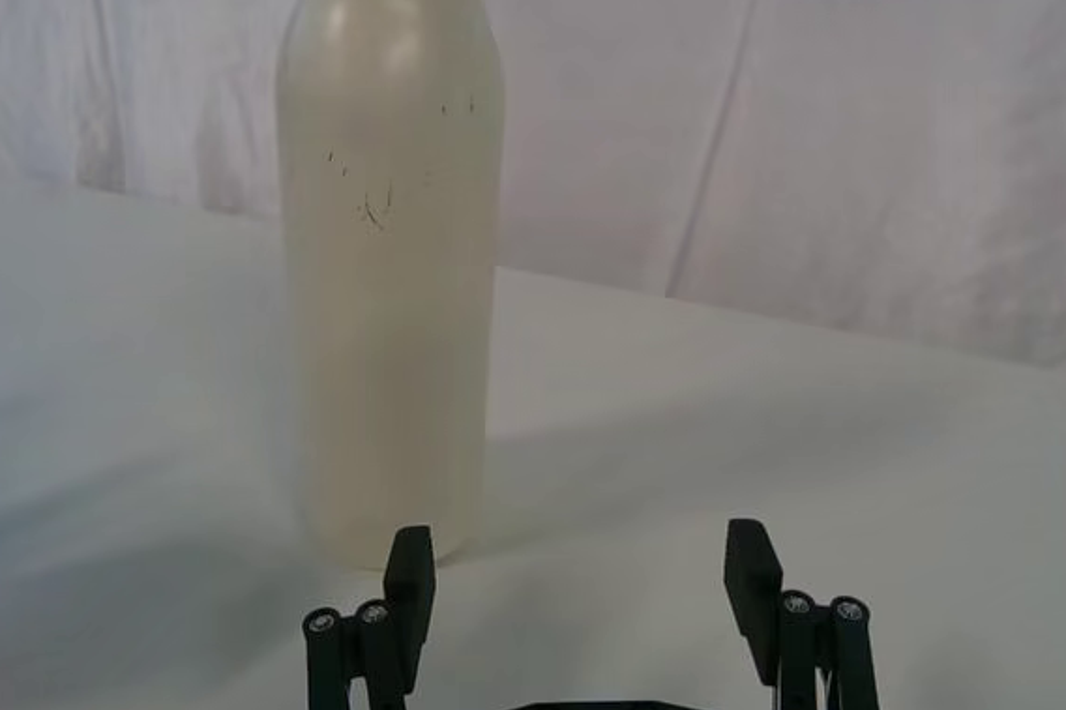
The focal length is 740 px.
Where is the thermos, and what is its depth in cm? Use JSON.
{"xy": [392, 221], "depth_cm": 20.3}
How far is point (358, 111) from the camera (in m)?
0.19
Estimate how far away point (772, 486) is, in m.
0.32
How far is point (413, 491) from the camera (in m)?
0.24
